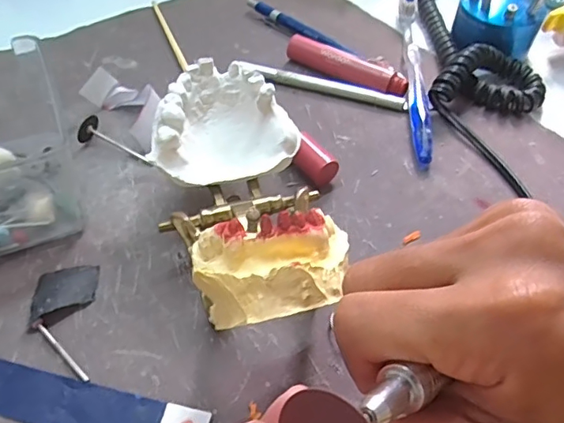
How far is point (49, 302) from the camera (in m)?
0.230
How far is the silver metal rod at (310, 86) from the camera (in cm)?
34.5
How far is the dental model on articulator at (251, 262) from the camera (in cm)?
22.1
